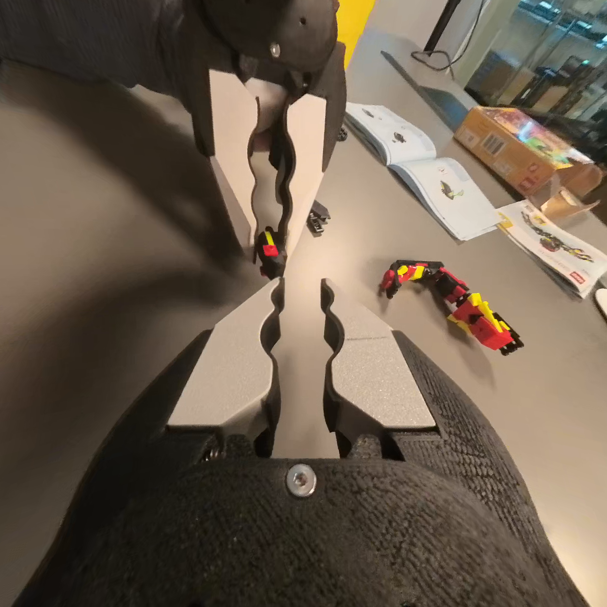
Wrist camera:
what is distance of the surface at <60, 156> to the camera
20.0 centimeters
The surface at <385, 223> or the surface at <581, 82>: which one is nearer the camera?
the surface at <385, 223>
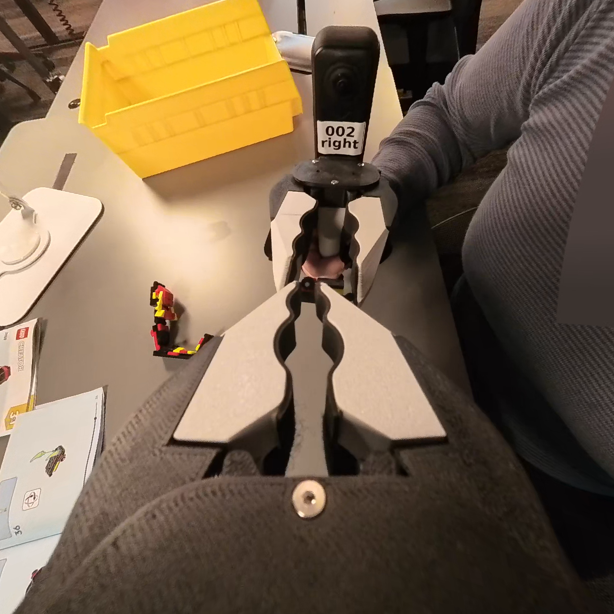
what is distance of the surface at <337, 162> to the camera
24.1 centimeters
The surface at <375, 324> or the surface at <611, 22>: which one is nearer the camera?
the surface at <375, 324>
